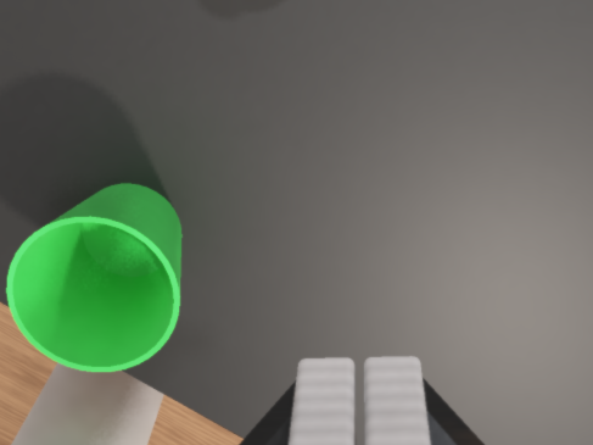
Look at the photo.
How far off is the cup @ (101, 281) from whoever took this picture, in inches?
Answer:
Roughly 23.6 inches.
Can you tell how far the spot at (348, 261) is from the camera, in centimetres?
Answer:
The spot at (348, 261) sits about 60.6 centimetres away.
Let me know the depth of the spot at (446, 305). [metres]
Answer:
I'd estimate 0.614 metres.
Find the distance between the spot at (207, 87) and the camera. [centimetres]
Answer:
Roughly 57.1 centimetres from the viewpoint.
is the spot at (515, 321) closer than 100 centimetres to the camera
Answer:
yes
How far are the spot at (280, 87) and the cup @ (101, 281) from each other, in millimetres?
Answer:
It comes to 161 millimetres.
